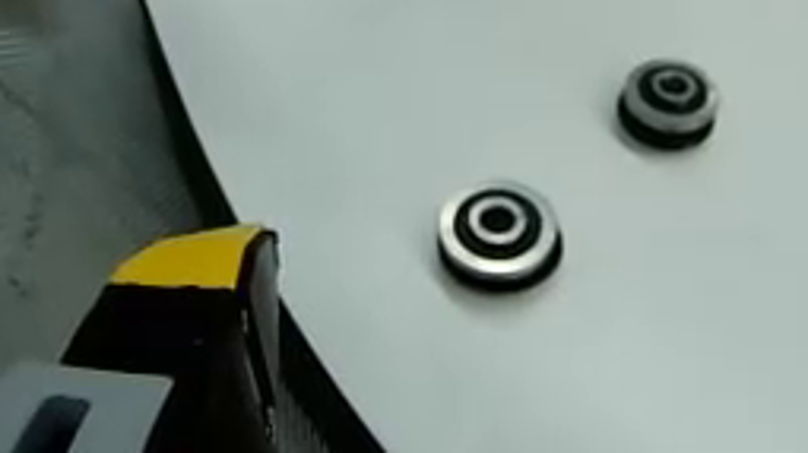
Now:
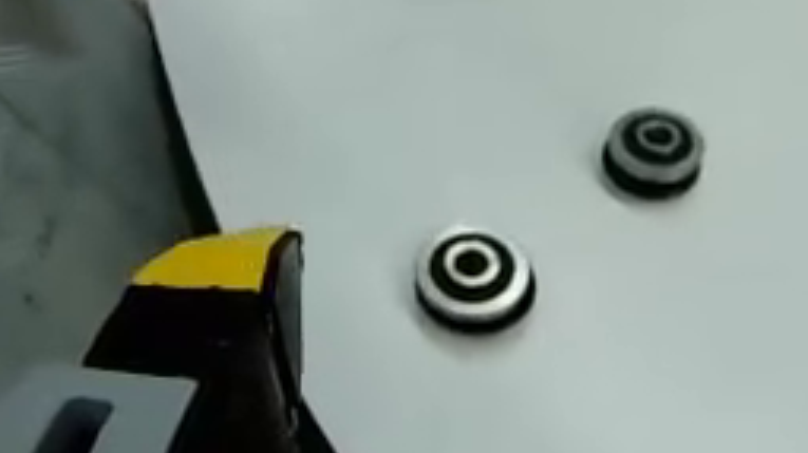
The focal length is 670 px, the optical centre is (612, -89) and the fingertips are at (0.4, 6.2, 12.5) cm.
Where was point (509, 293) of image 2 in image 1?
[535, 250]
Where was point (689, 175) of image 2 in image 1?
[705, 125]
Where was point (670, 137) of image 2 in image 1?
[685, 87]
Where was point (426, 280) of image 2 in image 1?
[449, 238]
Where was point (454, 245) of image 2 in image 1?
[478, 202]
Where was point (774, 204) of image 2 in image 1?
[789, 156]
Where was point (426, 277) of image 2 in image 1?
[449, 235]
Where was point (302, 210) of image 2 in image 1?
[309, 176]
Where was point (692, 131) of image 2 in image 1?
[705, 80]
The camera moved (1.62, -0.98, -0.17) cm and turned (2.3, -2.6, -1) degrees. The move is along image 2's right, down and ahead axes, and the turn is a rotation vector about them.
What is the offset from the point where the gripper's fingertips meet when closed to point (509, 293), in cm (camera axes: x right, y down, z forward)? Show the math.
In image 1: (535, 250)
Lens distortion: too large to triangulate
Estimated depth ≈ 20.1 cm
Right of the camera ≈ -3.5 cm
Down from the camera ≈ 13.1 cm
From the fingertips = (right, down, depth) - fingertips = (-3.5, 13.1, 20.1) - (0.4, 6.2, 12.5) = (-3.9, 6.9, 7.6) cm
Between the fingers? no
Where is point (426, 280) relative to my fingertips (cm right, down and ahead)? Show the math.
In image 1: (449, 238)
Lens distortion: too large to triangulate
Estimated depth ≈ 20.1 cm
Right of the camera ≈ -6.5 cm
Down from the camera ≈ 12.8 cm
From the fingertips = (right, down, depth) - fingertips = (-6.5, 12.8, 20.1) - (0.4, 6.2, 12.5) = (-6.9, 6.6, 7.6) cm
Between the fingers? no
